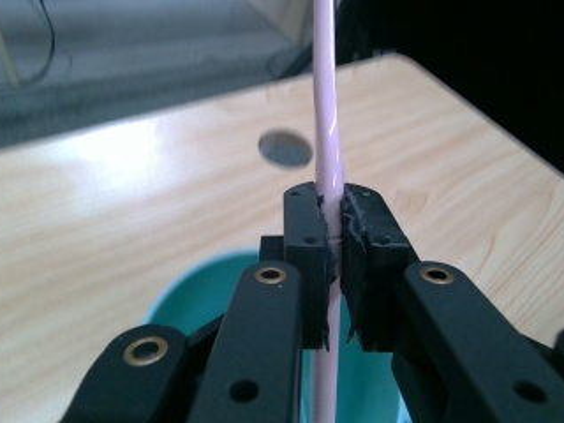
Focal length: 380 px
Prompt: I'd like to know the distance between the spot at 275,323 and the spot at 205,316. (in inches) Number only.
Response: 6.8

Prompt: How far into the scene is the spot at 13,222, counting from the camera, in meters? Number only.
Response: 0.249

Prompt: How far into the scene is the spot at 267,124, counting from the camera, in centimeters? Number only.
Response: 36.5

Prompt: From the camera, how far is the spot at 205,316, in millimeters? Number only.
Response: 223

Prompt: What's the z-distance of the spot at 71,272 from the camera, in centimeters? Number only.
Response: 23.6

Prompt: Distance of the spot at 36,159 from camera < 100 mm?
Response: no

